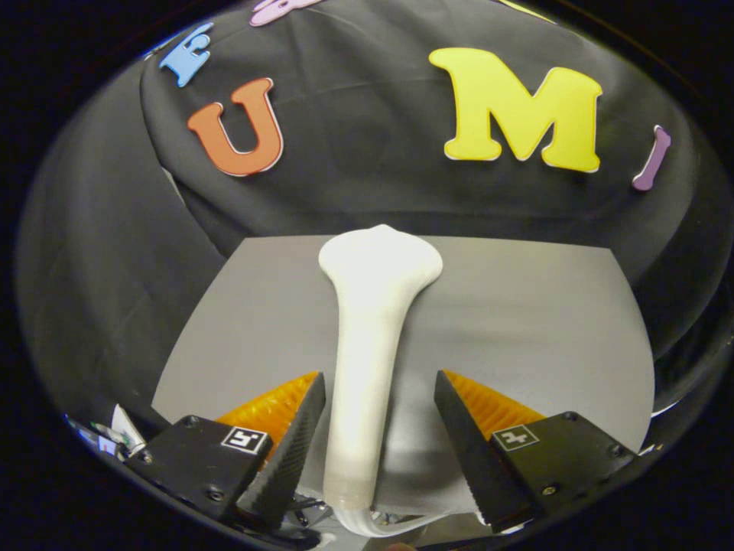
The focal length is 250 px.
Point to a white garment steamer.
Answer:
[368, 344]

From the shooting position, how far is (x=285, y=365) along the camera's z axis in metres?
0.194

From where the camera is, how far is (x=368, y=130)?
416 mm

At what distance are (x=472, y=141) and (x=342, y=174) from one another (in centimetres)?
29.5

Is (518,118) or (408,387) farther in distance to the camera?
(518,118)

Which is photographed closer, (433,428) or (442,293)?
(433,428)

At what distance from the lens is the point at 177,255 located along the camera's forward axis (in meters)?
0.613

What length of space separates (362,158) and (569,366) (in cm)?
53.7

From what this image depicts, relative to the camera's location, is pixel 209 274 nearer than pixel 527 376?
No

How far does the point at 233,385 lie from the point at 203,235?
0.735 meters

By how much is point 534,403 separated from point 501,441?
120 mm

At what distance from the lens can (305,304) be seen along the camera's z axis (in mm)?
249

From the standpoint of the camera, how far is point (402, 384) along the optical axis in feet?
0.560

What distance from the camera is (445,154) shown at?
0.428m

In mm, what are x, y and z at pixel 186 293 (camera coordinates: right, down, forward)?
(-616, 65, 668)

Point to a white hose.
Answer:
(358, 522)

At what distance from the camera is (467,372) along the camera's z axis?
6.59 inches

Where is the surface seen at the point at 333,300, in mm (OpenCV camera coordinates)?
(-34, 29, 250)

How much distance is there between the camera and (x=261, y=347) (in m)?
0.211
